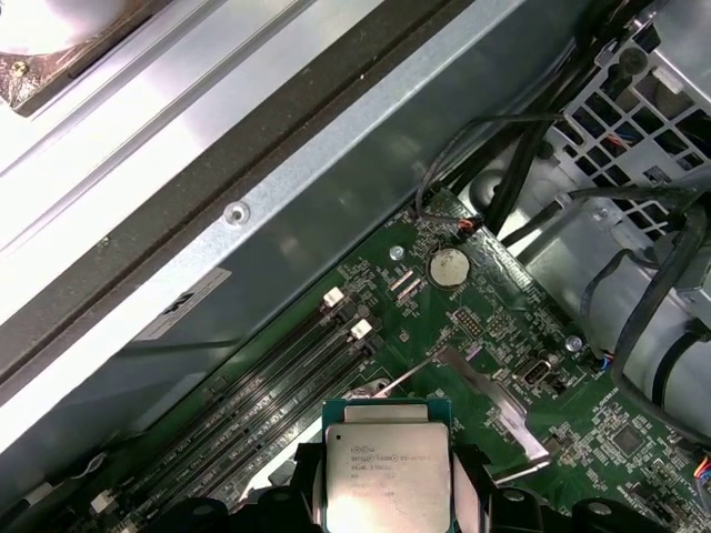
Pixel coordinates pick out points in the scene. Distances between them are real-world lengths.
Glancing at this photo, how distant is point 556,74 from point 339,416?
206mm

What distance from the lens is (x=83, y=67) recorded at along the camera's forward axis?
0.269m

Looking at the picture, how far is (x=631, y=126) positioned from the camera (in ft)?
0.622

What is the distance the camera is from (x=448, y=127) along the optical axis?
0.168 m

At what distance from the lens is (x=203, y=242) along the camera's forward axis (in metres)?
0.083

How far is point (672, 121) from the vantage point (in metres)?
0.171

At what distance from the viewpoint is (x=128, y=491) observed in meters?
0.218

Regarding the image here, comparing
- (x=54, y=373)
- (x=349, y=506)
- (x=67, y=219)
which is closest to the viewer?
(x=54, y=373)

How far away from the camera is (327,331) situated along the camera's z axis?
22.6cm

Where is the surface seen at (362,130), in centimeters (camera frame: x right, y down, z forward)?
(0.2, -2.7, 8.5)

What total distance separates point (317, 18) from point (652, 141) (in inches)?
7.67

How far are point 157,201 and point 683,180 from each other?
0.208 metres

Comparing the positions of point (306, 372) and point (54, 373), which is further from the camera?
point (306, 372)

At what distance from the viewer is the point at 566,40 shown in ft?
0.673

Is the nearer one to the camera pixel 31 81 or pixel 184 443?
pixel 184 443

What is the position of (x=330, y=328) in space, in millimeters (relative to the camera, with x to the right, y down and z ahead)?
(-12, 28, 226)

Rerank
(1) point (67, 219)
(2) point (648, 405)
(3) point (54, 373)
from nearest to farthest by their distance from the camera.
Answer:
(3) point (54, 373) < (2) point (648, 405) < (1) point (67, 219)

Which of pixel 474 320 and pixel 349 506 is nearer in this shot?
pixel 349 506

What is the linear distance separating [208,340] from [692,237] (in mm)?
184

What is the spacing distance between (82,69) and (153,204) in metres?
0.253

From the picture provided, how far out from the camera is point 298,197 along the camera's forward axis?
85mm

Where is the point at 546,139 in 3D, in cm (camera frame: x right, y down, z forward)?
(10.7, -7.5, 24.5)

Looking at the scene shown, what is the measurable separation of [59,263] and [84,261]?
209mm
